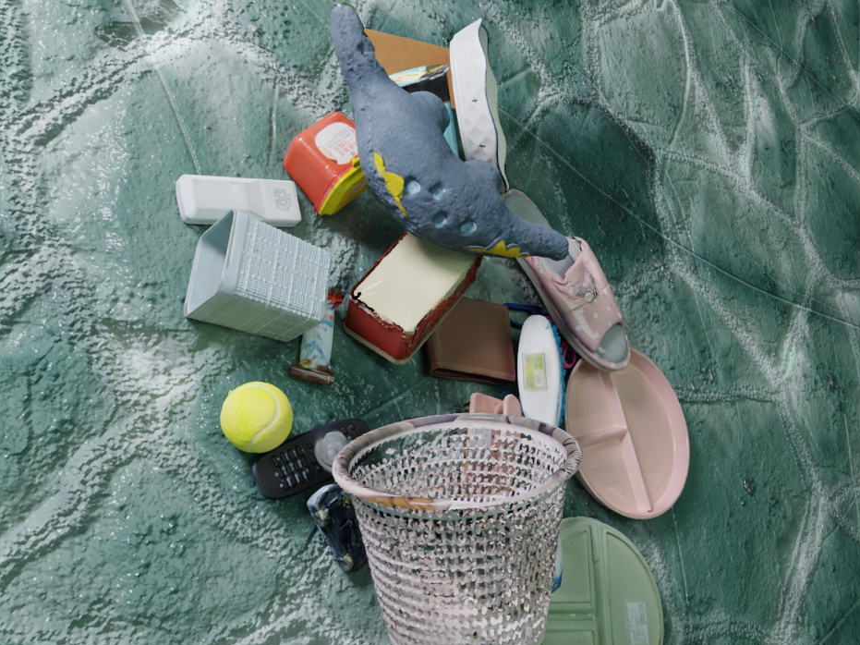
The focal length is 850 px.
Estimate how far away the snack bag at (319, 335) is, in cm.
87.3
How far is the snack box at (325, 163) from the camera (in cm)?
91.8
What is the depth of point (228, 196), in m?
0.853
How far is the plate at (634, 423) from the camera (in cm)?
110.0
